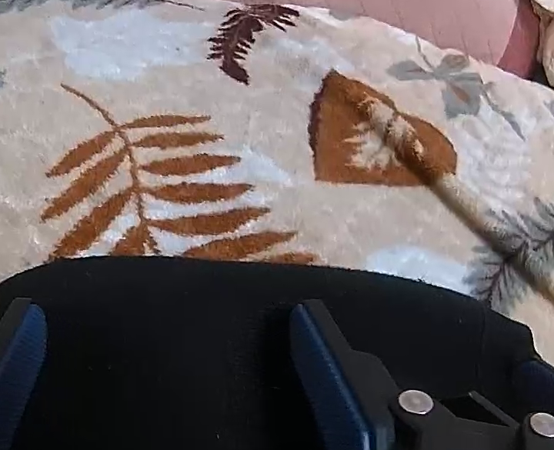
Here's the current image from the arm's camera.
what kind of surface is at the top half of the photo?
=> a fuzzy, leaf-patterned blanket
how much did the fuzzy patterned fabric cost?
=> i can't tell what it cost from the photo.
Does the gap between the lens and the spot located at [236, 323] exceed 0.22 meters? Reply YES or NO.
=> NO
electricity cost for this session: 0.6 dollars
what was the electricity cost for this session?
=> it was 0.6 dollars.
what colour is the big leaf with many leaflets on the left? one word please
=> brown
